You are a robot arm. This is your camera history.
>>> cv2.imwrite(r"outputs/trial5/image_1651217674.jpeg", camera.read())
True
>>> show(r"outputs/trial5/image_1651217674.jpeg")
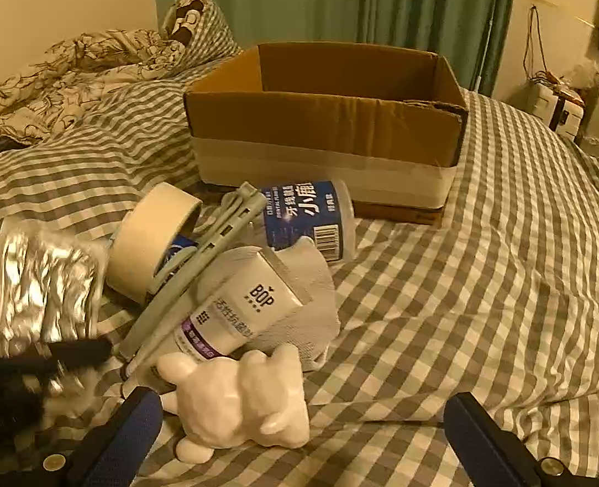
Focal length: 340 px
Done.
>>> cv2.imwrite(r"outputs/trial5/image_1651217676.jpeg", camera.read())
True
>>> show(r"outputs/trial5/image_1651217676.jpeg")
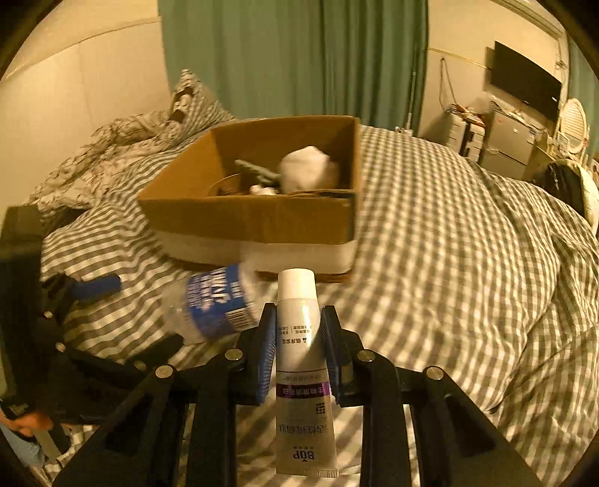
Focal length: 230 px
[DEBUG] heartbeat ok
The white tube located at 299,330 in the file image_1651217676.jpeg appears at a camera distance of 10.6 centimeters.
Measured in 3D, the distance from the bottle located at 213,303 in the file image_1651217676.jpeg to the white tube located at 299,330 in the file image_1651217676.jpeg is 9.3 centimeters.
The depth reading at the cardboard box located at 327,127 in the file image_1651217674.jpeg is 23.3 centimeters.
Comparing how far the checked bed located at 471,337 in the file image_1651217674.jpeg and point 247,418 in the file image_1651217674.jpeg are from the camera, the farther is the checked bed located at 471,337 in the file image_1651217674.jpeg.
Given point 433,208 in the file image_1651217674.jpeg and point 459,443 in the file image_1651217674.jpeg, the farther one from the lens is point 433,208 in the file image_1651217674.jpeg.
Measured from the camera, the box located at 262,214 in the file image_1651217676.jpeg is 16.8 centimeters away.
